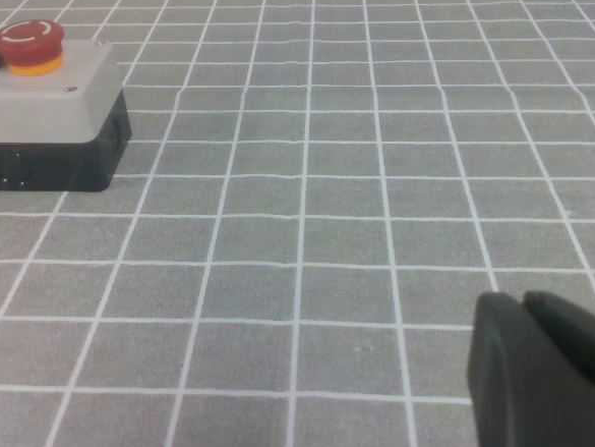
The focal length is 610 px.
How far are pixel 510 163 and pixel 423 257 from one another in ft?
0.358

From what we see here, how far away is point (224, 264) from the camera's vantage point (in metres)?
0.324

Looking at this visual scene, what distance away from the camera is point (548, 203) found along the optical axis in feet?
1.188

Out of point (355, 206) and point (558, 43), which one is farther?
point (558, 43)

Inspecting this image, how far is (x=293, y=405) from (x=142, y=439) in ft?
0.205

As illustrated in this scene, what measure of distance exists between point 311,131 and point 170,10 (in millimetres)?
259

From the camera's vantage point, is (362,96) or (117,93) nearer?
(117,93)

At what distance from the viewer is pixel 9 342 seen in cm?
28.6

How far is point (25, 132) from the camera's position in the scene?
347 millimetres

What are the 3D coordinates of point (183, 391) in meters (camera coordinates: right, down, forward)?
(-0.049, 0.072, 0.264)

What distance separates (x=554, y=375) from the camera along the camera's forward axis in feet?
0.254

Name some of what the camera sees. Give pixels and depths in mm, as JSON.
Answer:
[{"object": "mushroom button", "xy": [28, 42], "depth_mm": 335}]

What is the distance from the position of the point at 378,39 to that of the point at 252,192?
239 millimetres

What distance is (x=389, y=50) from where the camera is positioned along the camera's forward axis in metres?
0.520

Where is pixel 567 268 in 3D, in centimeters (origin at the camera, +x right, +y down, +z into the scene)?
(13.8, 2.3, 32.1)

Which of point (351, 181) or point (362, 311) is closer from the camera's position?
point (362, 311)

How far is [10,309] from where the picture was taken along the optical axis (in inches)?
11.88

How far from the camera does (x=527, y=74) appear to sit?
19.05 inches
